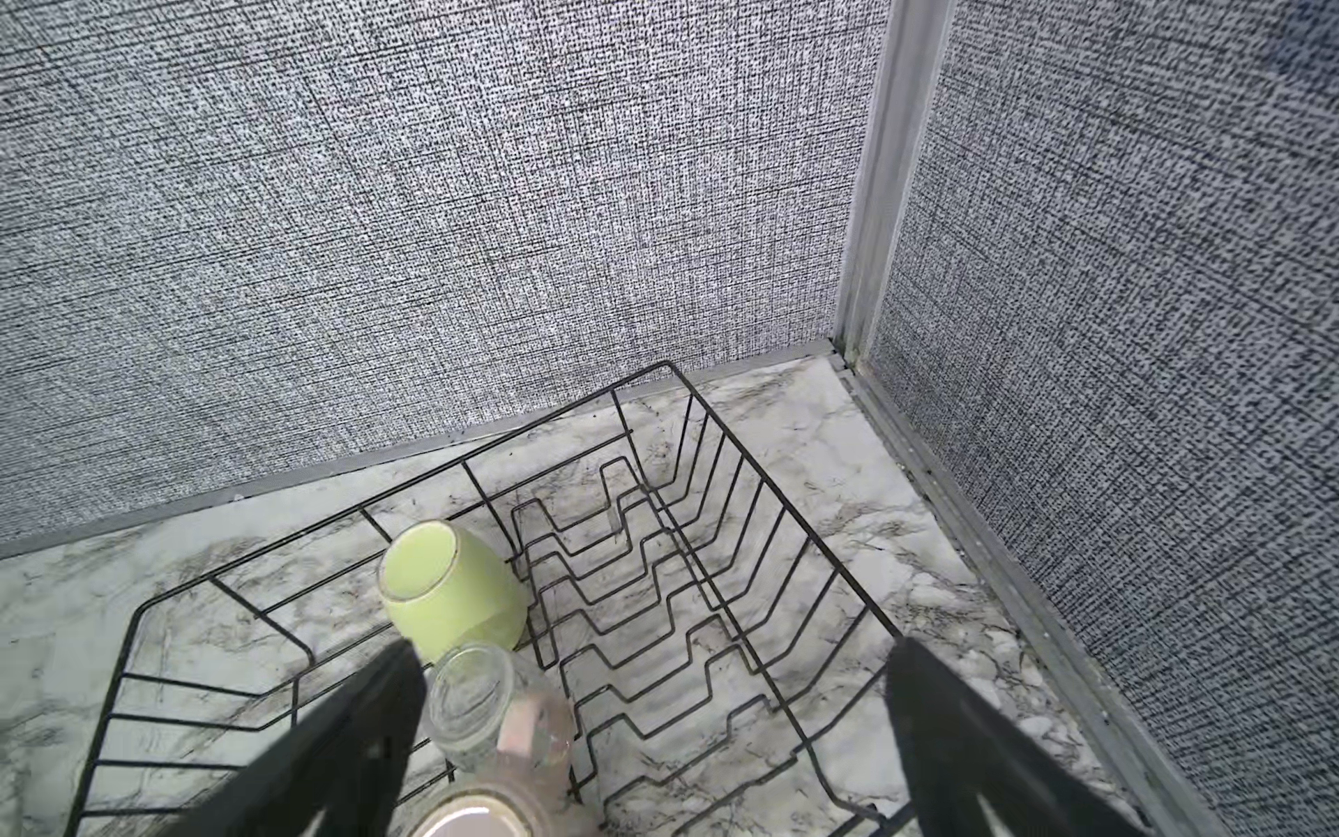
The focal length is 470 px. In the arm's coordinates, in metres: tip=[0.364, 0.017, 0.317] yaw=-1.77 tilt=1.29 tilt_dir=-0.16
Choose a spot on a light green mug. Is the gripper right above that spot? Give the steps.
Light green mug: at (448, 593)
Going straight down, the gripper lands: below the image
Error right in the image ≈ -0.154 m
Error up in the image ≈ 0.111 m
Image right, in the arm's axes = (cos(yaw), sin(yaw)) = (cos(-1.77), sin(-1.77)) = (-0.198, -0.980)
Image up, in the arm's axes = (-sin(yaw), cos(yaw)) = (0.980, -0.198)
Move = error right · image right + error up · image up = -0.154 · (-0.198, -0.980) + 0.111 · (0.980, -0.198) = (0.139, 0.129) m
New position = tip + move = (0.364, 0.017) + (0.139, 0.129) = (0.503, 0.146) m
Length of the move = √(0.139² + 0.129²) = 0.190 m
Lined up (within 0.02 m)? 0.190 ≥ 0.02, so no
